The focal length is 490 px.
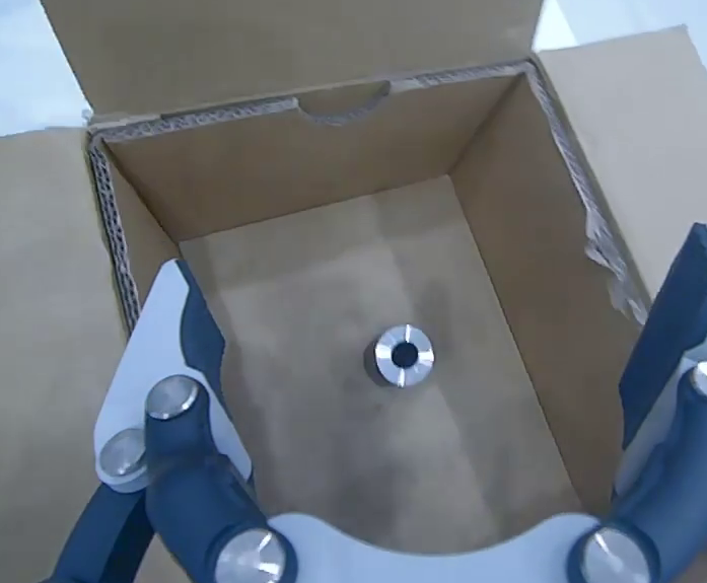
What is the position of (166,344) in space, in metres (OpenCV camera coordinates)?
(-0.035, 0.011, 0.103)

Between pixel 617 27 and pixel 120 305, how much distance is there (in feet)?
5.121

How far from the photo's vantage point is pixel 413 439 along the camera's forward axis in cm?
37.1

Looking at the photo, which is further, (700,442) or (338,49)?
(338,49)

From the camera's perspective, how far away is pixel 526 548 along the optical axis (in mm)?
63

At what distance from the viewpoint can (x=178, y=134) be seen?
0.244 metres

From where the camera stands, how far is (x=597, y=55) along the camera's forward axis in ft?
0.870

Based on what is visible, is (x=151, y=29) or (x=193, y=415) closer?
(x=193, y=415)

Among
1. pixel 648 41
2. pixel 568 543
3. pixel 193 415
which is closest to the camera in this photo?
pixel 568 543

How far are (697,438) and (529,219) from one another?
10.34 inches

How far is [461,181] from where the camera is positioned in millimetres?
395

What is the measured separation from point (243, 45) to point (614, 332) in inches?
9.65

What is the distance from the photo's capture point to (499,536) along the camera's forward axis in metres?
0.364

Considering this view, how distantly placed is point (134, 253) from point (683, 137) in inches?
12.10

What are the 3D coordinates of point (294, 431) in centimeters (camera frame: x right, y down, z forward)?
(-3.9, 9.8, 36.2)

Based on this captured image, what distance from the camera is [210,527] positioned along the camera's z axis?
0.075 metres

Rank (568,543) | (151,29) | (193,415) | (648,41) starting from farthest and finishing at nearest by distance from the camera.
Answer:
(648,41)
(151,29)
(193,415)
(568,543)

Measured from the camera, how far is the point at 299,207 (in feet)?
1.241

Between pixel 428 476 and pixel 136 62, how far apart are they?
0.313 meters

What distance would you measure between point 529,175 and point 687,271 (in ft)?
0.741

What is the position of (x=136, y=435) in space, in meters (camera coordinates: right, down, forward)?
(-0.036, 0.024, 0.094)

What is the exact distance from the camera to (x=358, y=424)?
368mm

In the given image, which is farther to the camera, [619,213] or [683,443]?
[619,213]
